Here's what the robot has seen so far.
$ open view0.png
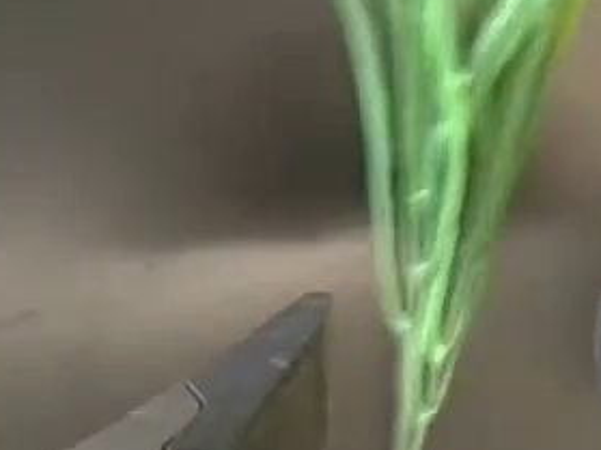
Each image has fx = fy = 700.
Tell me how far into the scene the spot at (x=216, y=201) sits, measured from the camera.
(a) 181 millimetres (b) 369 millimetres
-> (a) 181 millimetres
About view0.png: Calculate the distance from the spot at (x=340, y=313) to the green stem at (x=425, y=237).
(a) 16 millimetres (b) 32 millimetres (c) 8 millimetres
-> (b) 32 millimetres
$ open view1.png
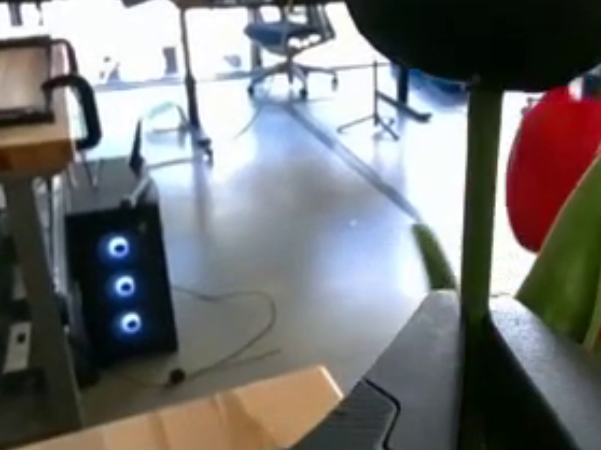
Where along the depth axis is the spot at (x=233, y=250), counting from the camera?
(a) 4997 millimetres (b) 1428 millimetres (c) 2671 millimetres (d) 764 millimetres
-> (c) 2671 millimetres
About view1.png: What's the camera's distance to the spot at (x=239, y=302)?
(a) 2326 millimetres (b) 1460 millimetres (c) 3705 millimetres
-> (a) 2326 millimetres
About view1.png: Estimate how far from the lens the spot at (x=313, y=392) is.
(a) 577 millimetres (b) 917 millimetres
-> (a) 577 millimetres
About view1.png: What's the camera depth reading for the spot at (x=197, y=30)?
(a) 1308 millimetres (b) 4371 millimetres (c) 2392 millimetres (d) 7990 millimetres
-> (b) 4371 millimetres
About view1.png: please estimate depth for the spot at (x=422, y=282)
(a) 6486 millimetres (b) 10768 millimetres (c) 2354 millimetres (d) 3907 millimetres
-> (c) 2354 millimetres
